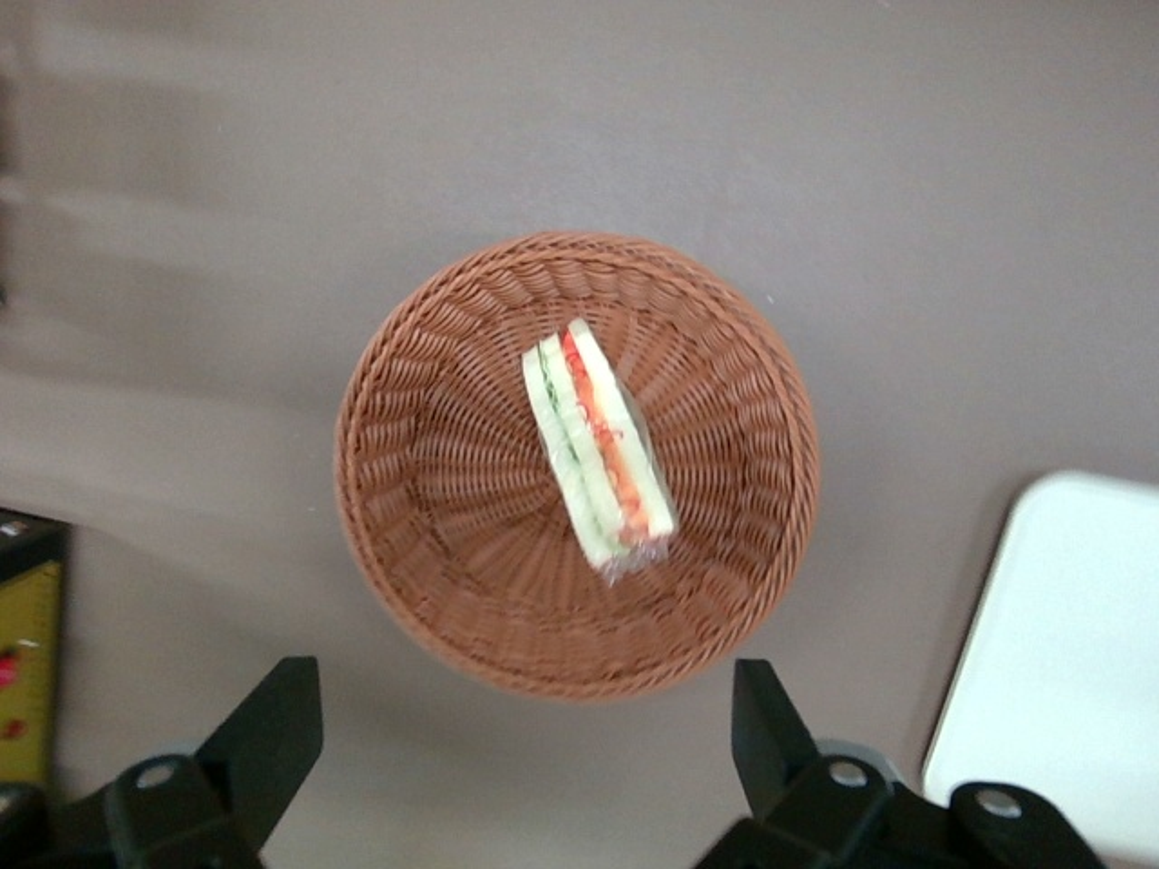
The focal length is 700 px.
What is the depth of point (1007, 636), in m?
0.490
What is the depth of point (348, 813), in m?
0.544
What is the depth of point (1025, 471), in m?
0.468
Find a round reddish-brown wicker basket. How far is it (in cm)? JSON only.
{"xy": [464, 544], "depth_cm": 48.1}
